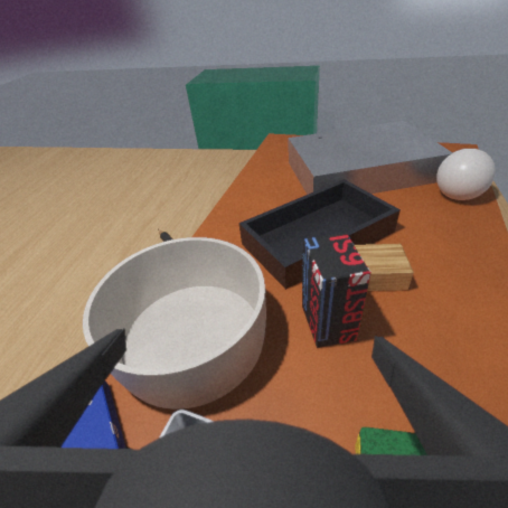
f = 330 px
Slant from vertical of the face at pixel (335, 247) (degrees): 90
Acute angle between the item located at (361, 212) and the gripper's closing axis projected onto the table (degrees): 32
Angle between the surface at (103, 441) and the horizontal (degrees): 0
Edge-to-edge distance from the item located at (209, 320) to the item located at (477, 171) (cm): 25.5
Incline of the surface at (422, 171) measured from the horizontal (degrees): 90
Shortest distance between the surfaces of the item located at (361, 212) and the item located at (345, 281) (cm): 2.5
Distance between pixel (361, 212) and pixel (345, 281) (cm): 19.2
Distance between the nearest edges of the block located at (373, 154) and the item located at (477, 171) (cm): 0.8
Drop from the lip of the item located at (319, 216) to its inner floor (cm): 2.3
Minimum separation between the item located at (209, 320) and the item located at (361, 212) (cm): 3.0
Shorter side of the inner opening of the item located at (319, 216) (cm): 7.2
